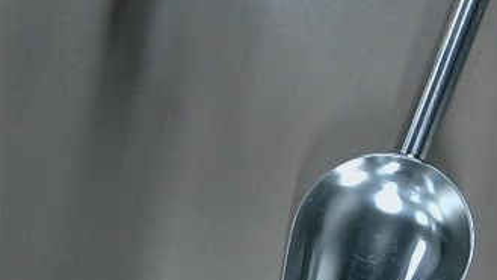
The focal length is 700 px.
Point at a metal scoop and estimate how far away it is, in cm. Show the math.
Position in the image: (382, 235)
Endpoints: (348, 162), (473, 240)
Span in pixels = √((473 − 348)² + (240 − 162)²) = 147 px
Real span ≈ 7.9 cm
Depth = focal length × real span ÷ span in pixels = 700 × 7.9 ÷ 147 = 37.6 cm
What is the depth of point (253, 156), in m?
0.407
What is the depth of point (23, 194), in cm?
39.9
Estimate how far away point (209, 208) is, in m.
0.405
